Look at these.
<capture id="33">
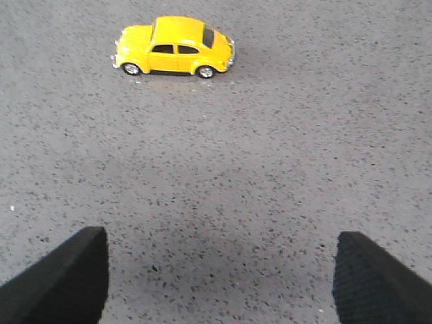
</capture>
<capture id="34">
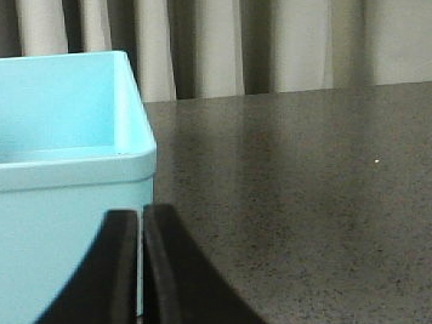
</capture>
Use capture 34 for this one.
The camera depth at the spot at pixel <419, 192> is 50 cm.
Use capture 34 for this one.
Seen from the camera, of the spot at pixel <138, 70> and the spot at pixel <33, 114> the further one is the spot at pixel <138, 70>.
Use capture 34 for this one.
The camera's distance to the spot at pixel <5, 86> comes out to 57 cm.
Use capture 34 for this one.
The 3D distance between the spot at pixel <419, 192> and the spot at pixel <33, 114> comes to 36 cm.
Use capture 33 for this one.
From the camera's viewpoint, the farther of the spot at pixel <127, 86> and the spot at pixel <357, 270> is the spot at pixel <127, 86>.
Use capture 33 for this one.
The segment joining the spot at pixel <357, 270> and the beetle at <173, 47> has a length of 30 cm.
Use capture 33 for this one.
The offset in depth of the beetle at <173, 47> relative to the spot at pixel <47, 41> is -6 cm.
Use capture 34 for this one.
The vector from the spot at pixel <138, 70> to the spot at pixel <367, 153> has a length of 31 cm.
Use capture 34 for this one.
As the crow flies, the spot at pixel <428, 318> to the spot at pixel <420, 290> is 3 cm.
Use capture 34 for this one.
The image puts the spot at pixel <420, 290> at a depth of 38 cm.
